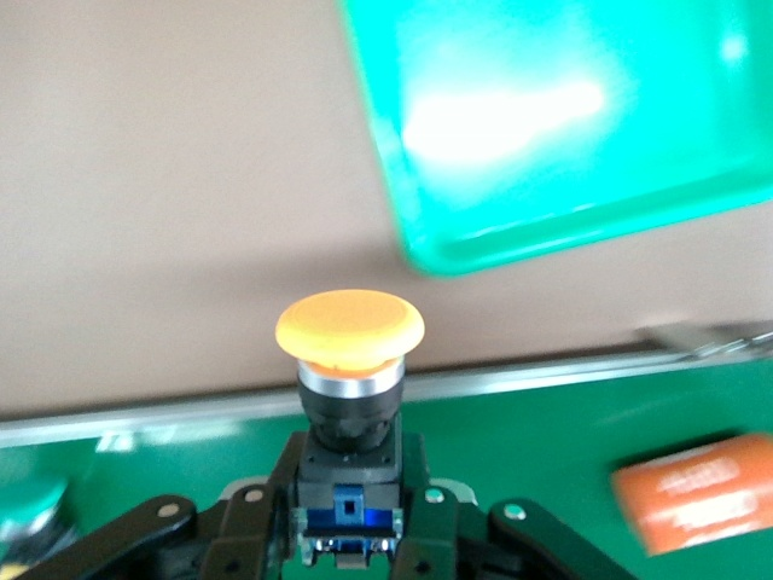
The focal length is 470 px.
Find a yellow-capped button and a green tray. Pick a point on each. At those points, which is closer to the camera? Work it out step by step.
Yellow-capped button: pixel (350, 331), depth ≈ 11.9 cm
Green tray: pixel (540, 127), depth ≈ 30.7 cm
Compare the depths: 11.9 < 30.7
Answer: yellow-capped button
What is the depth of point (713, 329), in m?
0.321
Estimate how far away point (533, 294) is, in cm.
33.0
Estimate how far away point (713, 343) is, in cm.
28.1
